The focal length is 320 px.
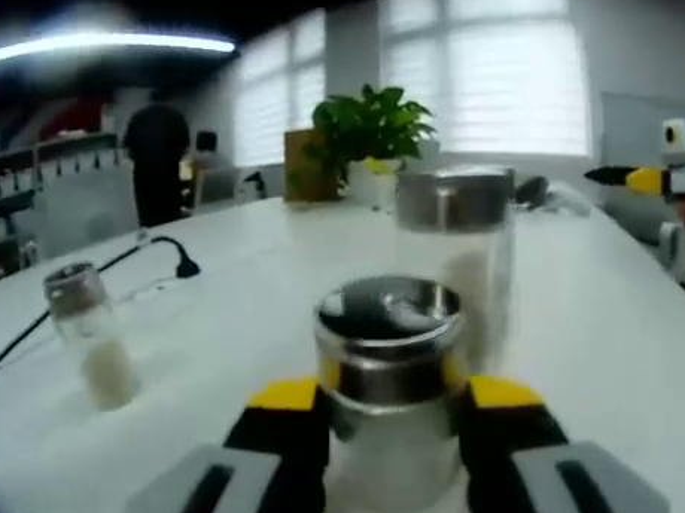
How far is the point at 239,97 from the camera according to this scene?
12.197ft

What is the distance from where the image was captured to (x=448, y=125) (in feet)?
7.243

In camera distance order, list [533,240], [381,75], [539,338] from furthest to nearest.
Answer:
[381,75] → [533,240] → [539,338]

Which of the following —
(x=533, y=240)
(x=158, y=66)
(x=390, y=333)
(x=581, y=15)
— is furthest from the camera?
(x=158, y=66)

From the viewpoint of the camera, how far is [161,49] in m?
3.111

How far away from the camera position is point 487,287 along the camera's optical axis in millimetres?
134

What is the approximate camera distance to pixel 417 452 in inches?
3.30

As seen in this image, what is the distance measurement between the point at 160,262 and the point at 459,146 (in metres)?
2.296

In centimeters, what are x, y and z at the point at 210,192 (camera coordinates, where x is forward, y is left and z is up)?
(227.9, 106.0, 48.5)

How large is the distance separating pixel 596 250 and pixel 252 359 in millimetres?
463

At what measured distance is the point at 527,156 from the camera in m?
1.904

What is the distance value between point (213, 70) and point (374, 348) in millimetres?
5313

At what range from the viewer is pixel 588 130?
5.095 feet

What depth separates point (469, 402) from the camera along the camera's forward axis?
8.7 cm

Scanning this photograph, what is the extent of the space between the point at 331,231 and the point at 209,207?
6.616 feet

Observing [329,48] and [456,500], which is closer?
[456,500]

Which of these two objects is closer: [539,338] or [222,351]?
[539,338]

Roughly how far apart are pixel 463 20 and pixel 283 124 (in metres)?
2.231

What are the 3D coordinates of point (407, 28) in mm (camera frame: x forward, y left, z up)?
(2143, -480, 1987)

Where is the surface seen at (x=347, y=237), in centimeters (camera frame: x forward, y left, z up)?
(54.2, -0.9, 3.4)

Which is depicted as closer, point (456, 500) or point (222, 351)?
point (456, 500)

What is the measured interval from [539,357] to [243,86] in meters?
4.429

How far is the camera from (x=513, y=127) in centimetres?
190.5
